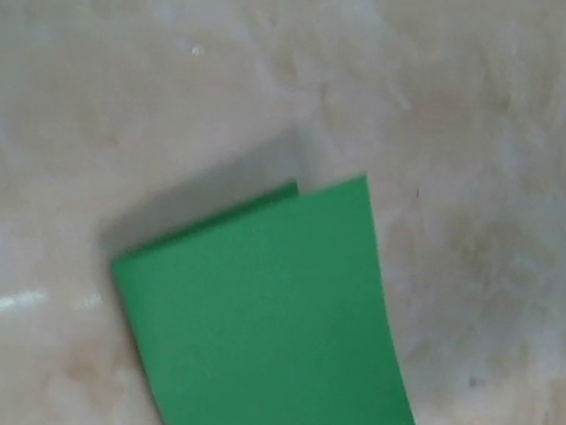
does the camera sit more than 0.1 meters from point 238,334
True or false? True
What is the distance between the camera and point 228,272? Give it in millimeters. 220 millimeters
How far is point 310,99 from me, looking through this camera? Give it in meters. 0.26 meters
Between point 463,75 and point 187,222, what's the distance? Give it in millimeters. 183 millimeters
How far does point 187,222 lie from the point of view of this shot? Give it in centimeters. 22 centimeters
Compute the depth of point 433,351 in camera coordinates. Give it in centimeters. 29 centimeters
